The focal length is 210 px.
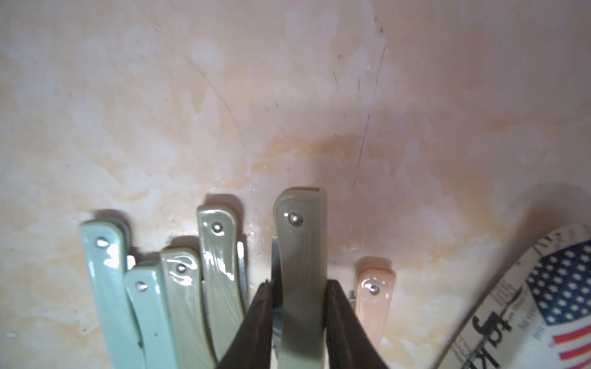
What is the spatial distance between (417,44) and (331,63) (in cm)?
4.5

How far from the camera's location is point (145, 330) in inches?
4.87

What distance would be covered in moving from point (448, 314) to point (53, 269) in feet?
0.818

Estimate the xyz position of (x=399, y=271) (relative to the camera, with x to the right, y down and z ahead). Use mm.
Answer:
(64, 52, 128)

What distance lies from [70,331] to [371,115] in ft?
0.741

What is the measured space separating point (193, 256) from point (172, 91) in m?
0.085

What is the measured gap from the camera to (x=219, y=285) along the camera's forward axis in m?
0.119

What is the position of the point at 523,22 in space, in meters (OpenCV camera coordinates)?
(0.115, -0.075, 0.104)

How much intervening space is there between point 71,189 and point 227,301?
0.353 feet

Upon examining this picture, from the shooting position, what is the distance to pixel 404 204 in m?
0.120

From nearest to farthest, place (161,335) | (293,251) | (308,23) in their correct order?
(293,251)
(308,23)
(161,335)

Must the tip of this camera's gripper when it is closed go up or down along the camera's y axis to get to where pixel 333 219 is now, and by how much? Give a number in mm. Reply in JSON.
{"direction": "up", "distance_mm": 31}

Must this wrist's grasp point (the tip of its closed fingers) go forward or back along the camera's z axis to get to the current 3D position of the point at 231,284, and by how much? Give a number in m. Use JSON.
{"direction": "forward", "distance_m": 0.024}

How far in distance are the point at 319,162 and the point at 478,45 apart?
0.098 metres

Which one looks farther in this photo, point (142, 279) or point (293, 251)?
point (142, 279)

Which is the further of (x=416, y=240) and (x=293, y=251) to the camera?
(x=416, y=240)

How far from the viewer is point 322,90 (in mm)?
109

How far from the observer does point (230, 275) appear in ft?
0.388

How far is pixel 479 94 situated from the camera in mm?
110

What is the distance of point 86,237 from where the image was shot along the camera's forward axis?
0.113 meters

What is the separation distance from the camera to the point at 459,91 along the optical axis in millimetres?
109

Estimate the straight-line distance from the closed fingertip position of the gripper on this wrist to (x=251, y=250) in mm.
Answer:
43

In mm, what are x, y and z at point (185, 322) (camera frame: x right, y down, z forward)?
(-65, 77, 122)

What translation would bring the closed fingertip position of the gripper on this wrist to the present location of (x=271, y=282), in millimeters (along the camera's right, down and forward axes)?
(-11, -9, -3)

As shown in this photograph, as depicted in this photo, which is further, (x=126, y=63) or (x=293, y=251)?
(x=126, y=63)

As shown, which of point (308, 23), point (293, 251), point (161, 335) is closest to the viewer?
point (293, 251)

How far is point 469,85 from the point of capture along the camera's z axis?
0.109 meters
